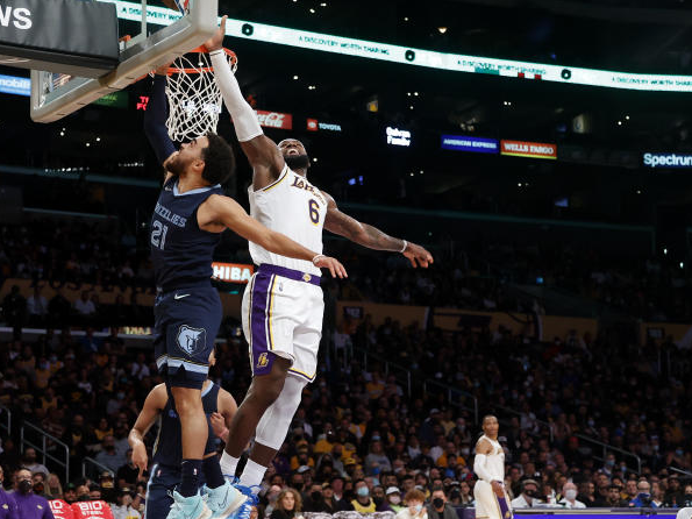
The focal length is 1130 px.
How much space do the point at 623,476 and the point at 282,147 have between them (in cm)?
1826

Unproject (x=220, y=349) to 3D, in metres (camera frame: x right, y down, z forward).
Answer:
(-2.68, 1.92, 23.94)

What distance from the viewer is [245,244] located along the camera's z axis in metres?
32.3

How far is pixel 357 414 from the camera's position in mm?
22754

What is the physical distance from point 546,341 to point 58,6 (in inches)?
1020

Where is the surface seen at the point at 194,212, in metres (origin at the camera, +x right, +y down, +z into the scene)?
(-0.93, -0.29, 6.95)

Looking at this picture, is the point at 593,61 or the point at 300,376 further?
the point at 593,61

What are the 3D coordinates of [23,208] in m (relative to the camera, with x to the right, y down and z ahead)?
(-9.21, -1.45, 32.09)

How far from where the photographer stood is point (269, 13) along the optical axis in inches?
1488

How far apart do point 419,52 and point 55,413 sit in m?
21.0

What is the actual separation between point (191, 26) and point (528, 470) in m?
15.0

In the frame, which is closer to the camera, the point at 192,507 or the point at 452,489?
the point at 192,507

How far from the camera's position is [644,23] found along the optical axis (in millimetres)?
41228

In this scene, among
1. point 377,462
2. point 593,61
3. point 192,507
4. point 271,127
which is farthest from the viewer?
point 593,61

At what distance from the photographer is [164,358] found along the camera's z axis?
6.81m

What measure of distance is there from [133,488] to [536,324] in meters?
19.9

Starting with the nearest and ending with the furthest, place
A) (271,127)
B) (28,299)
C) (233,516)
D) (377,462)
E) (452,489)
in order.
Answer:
(233,516) < (452,489) < (377,462) < (28,299) < (271,127)

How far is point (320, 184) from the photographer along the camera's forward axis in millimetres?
39755

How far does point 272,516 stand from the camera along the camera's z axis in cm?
1513

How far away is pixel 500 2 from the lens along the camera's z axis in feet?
128

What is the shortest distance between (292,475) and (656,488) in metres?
7.33

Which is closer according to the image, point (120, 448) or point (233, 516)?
point (233, 516)

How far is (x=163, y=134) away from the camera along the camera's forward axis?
7.46m
